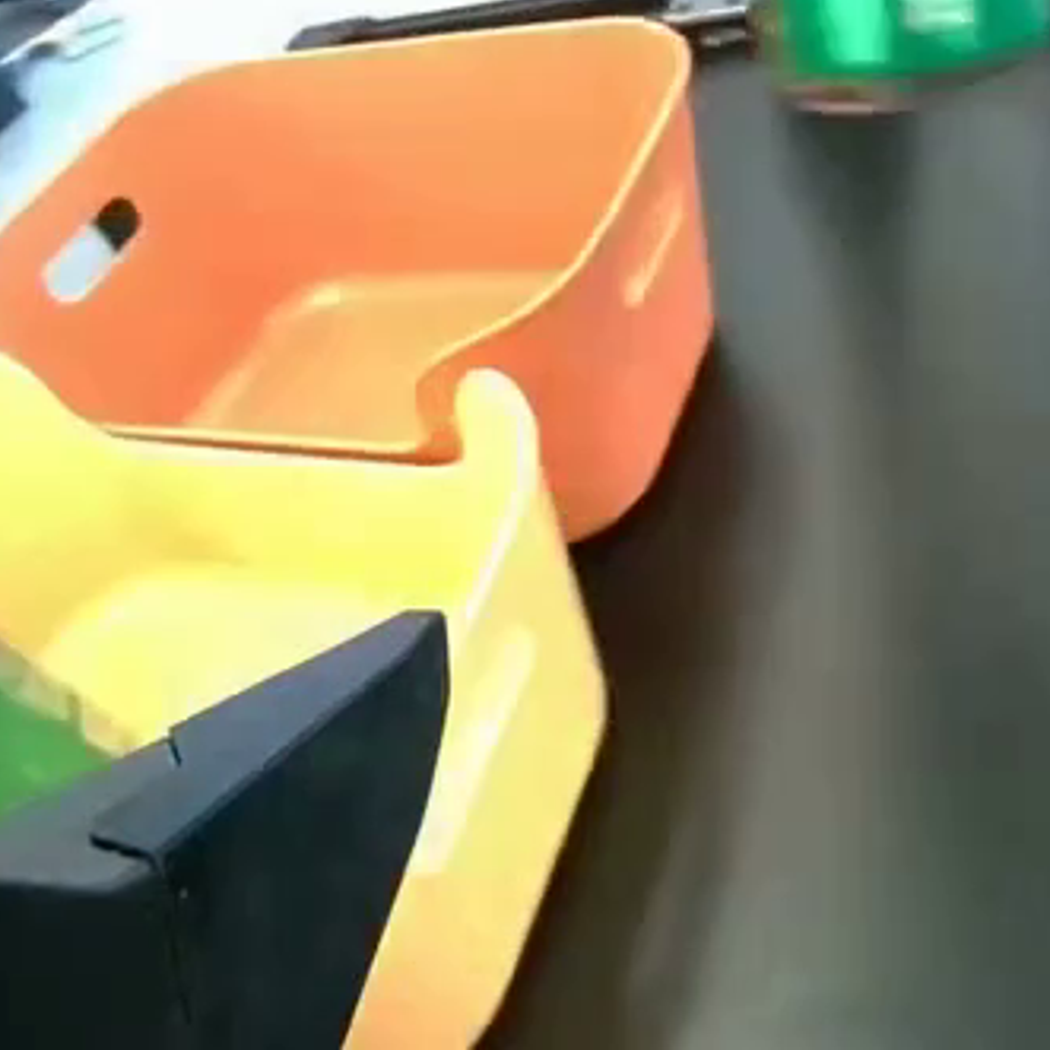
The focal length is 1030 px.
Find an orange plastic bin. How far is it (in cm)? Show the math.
Location: (363, 220)
Endpoints: (82, 155), (709, 304)
Span in pixels = √((709 - 82)² + (304 - 155)²) = 644 px
True span ≈ 28.1 cm
Depth = focal length × true span / span in pixels = 1030 × 28.1 / 644 = 44.9 cm
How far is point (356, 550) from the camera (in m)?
0.374
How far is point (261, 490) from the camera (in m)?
0.363
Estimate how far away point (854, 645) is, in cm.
33.0
